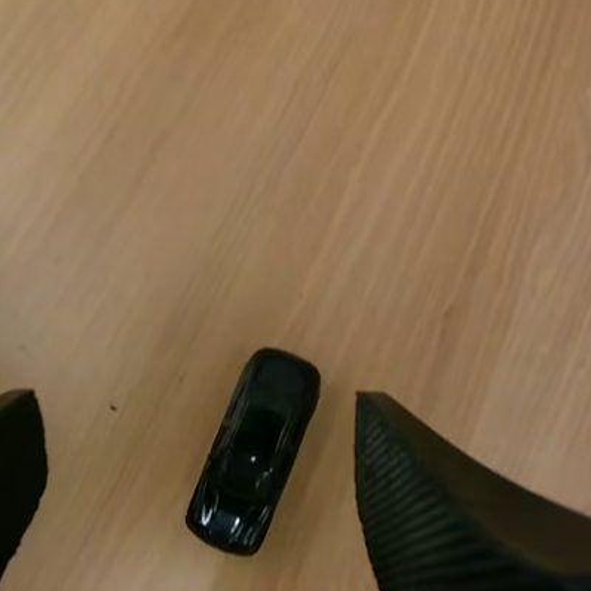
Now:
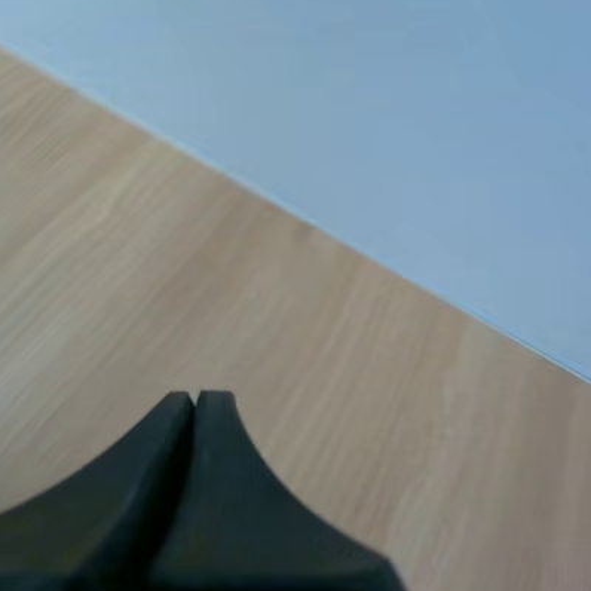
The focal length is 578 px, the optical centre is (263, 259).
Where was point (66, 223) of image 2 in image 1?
out of view
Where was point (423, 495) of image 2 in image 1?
[567, 237]
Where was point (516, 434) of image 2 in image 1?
out of view
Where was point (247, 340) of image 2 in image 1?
[296, 75]
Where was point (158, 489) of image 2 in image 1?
on the gripper
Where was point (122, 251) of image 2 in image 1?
out of view
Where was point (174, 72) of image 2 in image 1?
out of view
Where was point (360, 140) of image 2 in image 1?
out of view
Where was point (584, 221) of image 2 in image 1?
out of view
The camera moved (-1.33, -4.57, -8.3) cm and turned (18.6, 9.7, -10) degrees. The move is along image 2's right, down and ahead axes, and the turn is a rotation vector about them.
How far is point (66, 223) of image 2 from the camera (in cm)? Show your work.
Match in image 1: out of view, so can't triangulate
Estimated depth ≈ 37.3 cm
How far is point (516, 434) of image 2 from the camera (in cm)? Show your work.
Match in image 1: out of view, so can't triangulate
Estimated depth ≈ 35.4 cm
